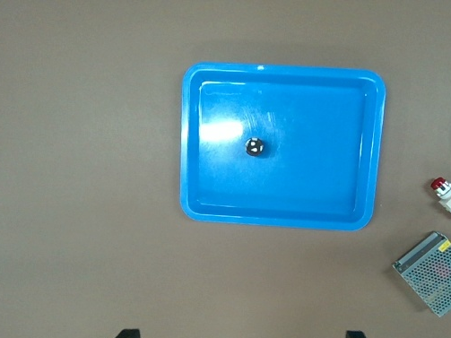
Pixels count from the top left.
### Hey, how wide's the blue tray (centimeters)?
about 33.2 centimetres

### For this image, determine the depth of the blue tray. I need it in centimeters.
about 59.7 centimetres

